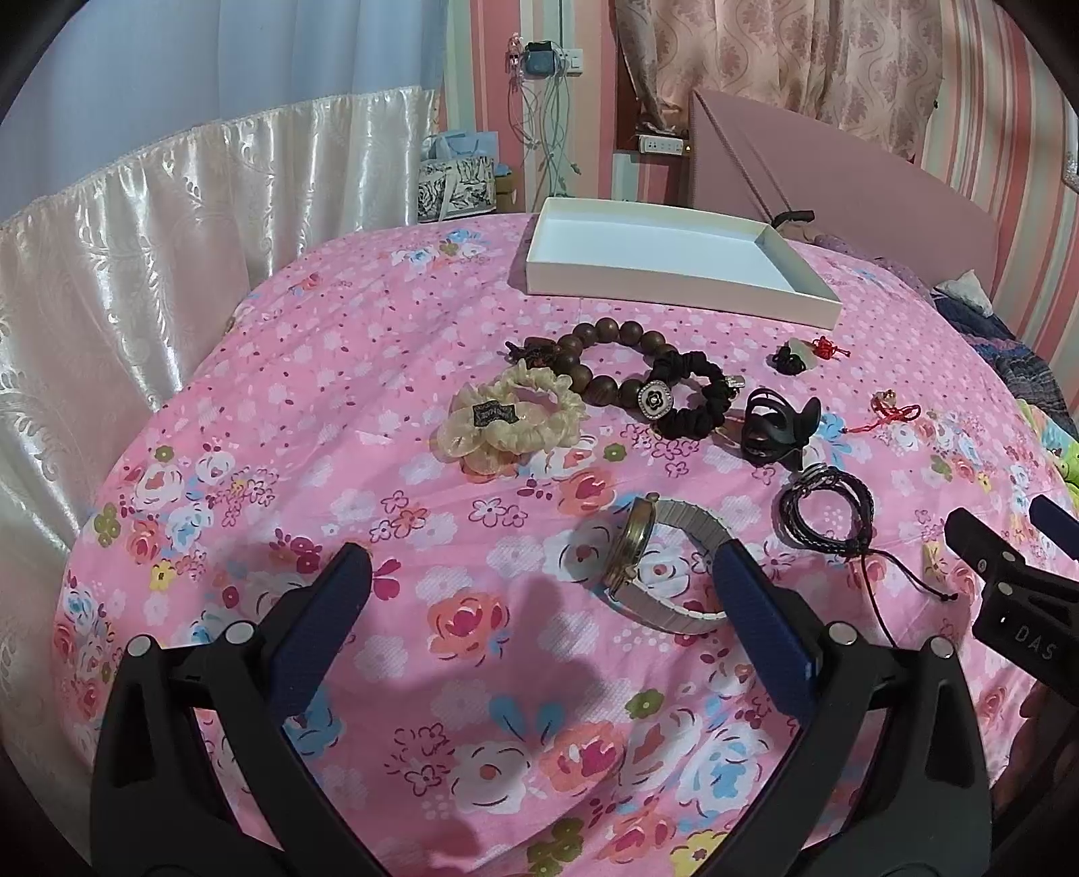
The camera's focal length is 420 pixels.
Which sits in front relative to the camera, the cream scrunchie at (537, 430) or the pink floral bedspread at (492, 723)?
Answer: pink floral bedspread
I'd like the distance from the camera to the dark label at (485, 412). [centimetres]
Answer: 24.6
Which has more distance from the camera: the white tray or the black scrunchie at (672, 366)?
Answer: white tray
